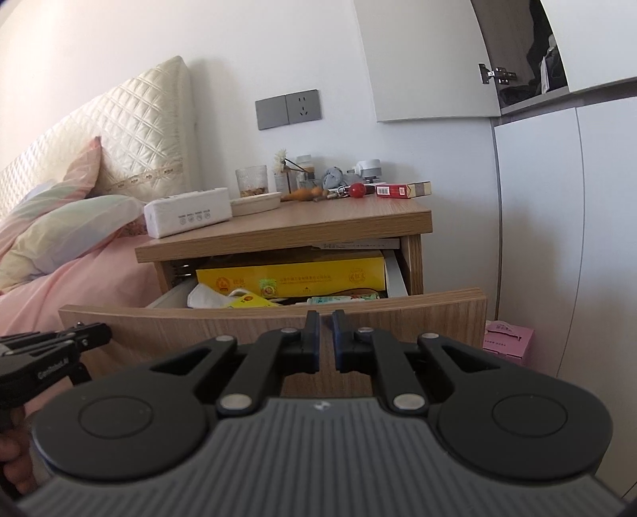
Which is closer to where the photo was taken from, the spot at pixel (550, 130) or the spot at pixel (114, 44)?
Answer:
the spot at pixel (550, 130)
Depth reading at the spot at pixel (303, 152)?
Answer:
roughly 75.0 centimeters
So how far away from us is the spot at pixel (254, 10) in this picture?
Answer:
roughly 64.8 centimeters
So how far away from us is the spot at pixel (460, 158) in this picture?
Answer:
roughly 70.6 centimeters
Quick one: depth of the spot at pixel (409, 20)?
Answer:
roughly 59.6 centimeters
